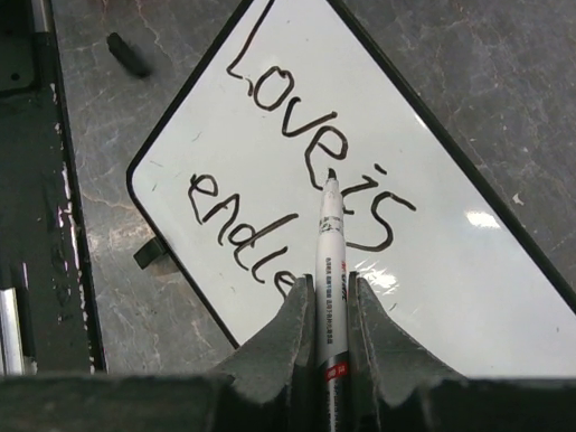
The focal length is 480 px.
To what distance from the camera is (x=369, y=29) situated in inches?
16.93

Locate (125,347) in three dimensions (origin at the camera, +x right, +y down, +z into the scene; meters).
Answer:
(-0.120, 0.099, 0.373)

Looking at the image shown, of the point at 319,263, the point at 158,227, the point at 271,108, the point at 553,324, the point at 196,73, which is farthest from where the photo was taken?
the point at 158,227

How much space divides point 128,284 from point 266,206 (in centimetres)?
14.6

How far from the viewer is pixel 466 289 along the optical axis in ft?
0.802

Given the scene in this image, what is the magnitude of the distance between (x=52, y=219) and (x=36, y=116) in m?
0.086

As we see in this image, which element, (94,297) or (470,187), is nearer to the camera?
(470,187)

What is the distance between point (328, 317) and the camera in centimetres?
10.4

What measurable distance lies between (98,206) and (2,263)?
0.081m

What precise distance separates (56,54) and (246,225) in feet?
0.800

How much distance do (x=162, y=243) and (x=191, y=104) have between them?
0.350 feet

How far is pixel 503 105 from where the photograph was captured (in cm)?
41.3

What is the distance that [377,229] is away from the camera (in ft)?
0.876

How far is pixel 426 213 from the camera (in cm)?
24.9

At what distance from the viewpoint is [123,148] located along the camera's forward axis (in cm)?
40.8

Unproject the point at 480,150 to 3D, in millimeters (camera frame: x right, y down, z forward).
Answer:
(167, -57, 404)

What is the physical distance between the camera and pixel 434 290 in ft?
0.837

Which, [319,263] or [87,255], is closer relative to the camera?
[319,263]

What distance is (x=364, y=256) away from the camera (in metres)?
0.275

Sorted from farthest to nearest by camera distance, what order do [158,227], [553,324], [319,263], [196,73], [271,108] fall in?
[158,227]
[196,73]
[271,108]
[553,324]
[319,263]

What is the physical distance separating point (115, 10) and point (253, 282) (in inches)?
10.81

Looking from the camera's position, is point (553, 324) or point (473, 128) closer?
point (553, 324)

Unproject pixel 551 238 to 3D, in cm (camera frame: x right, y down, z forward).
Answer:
(22.3, 1.9, 38.6)
